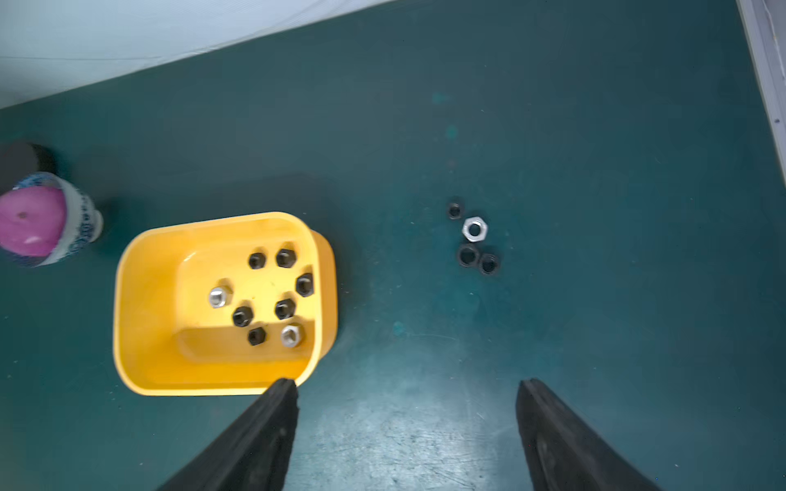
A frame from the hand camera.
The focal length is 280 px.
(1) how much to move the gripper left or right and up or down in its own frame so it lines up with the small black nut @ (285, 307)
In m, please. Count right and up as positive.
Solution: -0.140, -0.131
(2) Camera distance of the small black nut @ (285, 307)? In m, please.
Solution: 0.337
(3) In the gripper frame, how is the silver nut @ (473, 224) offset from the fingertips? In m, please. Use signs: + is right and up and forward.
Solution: +0.081, -0.031, +0.216
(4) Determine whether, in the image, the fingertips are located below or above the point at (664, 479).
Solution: above
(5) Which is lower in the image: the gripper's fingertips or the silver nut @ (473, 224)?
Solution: the gripper's fingertips
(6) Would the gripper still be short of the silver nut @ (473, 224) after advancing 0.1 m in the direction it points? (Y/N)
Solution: Y
